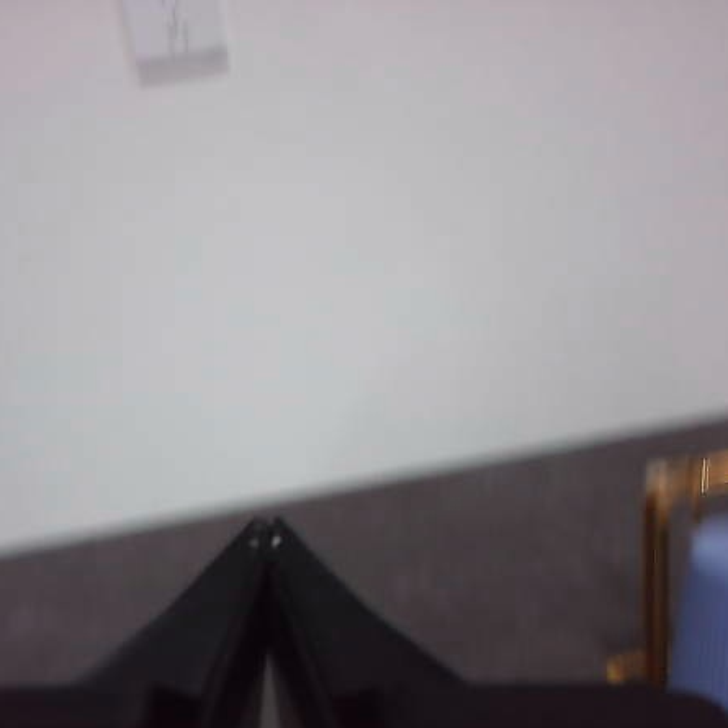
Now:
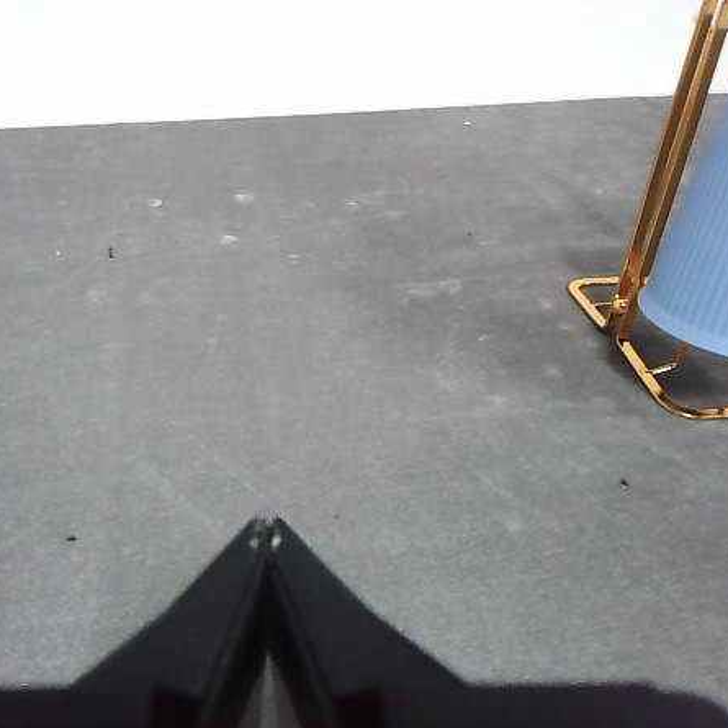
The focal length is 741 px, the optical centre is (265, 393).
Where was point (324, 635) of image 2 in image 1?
on the gripper
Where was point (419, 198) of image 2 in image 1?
[460, 576]
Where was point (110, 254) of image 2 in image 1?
hidden
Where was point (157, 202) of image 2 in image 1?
hidden
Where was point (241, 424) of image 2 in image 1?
out of view
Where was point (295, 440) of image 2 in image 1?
out of view
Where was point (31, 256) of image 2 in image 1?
hidden
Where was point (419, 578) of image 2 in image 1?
out of view
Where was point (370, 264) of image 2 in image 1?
hidden
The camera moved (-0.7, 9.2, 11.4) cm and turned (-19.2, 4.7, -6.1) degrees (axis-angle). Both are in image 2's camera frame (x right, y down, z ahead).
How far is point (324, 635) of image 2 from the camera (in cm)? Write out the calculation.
Same point in image 1: it moves with the camera, so can't triangulate
Depth by eye ≈ 8.8 cm
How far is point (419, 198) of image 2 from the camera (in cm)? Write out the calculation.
Same point in image 1: (460, 576)
Lens distortion: small
Without the rotation = (460, 576) rotated by (19.2, -4.7, 6.1) degrees = (385, 339)
Parallax in y = 339 - 198 = 141 px
Pixels from centre = 339 - 393 = -54 px
Depth = (focal length * move down - pixels from centre * move ahead) / parallax = (741 * 9.2 - (-54) * 11.4) / 141 = (6817.2 - (-615.6)) / 141 = 7432.8 / 141 = 52.7 cm
